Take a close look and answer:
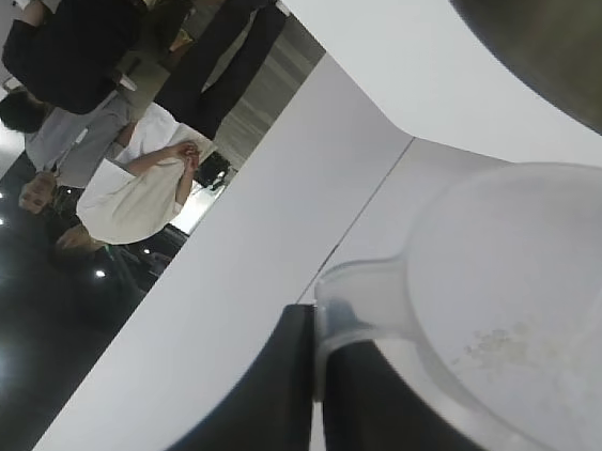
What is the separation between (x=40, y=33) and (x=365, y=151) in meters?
1.85

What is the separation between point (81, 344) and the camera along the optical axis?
3.48m

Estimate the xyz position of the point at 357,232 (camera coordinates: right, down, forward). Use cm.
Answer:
(6.9, 0.8, 68.0)

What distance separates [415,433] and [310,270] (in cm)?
62.7

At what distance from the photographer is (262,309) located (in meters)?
0.72

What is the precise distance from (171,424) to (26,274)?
10.156 feet

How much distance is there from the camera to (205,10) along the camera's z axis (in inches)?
96.93

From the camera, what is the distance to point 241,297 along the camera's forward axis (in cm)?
75.5

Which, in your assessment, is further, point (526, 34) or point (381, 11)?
point (381, 11)

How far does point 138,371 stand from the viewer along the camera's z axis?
82.6 cm

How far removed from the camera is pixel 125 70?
7.448ft

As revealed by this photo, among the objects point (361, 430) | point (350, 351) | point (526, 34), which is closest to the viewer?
point (361, 430)

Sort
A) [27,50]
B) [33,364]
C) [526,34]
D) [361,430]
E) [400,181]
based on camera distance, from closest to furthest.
1. [361,430]
2. [526,34]
3. [400,181]
4. [27,50]
5. [33,364]

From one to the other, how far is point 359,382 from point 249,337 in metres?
0.65

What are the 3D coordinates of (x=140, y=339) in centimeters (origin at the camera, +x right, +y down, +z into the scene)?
(-23.9, 17.0, 85.0)

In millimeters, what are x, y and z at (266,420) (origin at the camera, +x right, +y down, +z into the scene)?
(-5, 27, 78)

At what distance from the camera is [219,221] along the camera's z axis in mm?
840

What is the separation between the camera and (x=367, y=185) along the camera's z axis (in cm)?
69.7

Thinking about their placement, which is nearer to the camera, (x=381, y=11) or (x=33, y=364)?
(x=381, y=11)

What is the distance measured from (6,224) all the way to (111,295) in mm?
754

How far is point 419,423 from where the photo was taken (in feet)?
0.25

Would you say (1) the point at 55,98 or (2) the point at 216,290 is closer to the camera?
(2) the point at 216,290

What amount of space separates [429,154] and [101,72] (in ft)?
6.00
